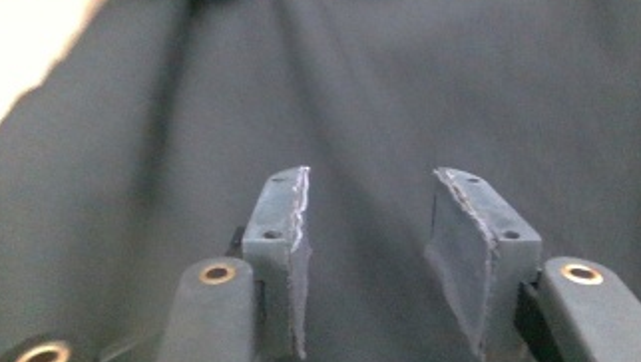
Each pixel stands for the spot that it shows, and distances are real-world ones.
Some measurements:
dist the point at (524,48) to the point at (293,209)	5.5 inches.
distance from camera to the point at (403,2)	7.5 inches.
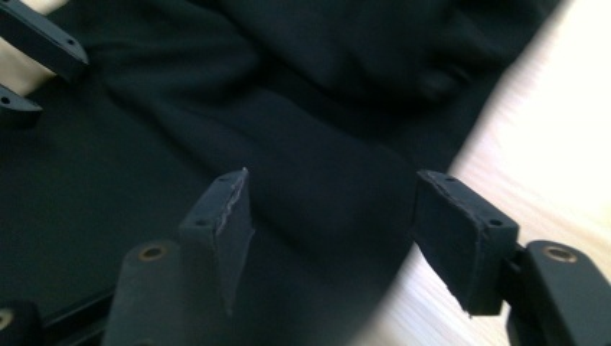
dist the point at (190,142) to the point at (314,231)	2.8 inches.
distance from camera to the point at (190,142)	5.8 inches.
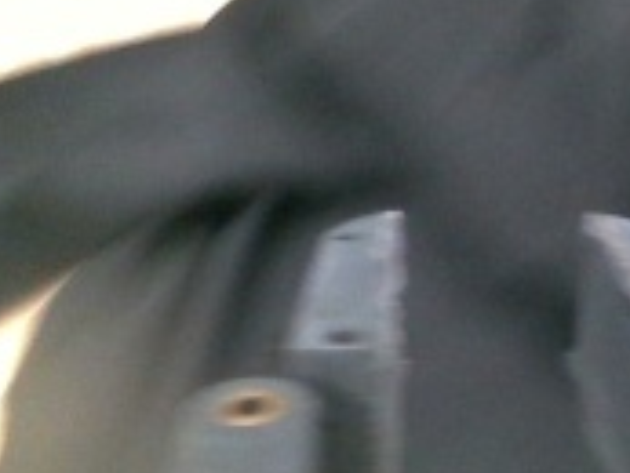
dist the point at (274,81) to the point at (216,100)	0.7 inches.
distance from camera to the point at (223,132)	9.6 inches.
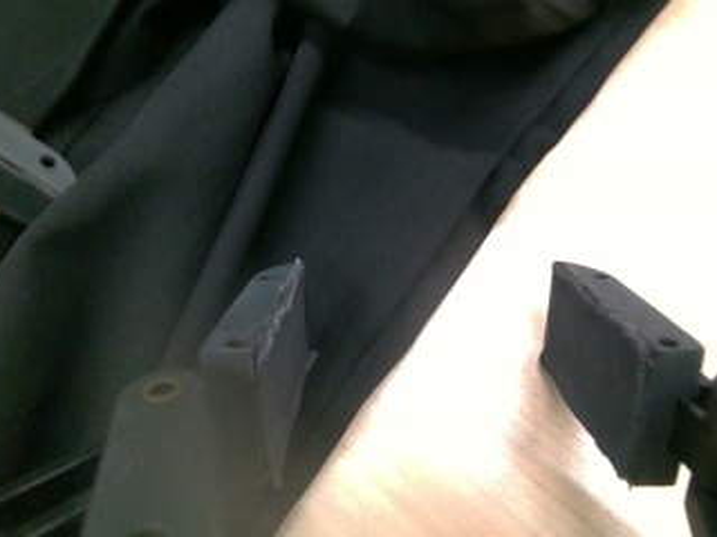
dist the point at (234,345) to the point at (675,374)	2.5 inches.
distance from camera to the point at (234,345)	2.8 inches.
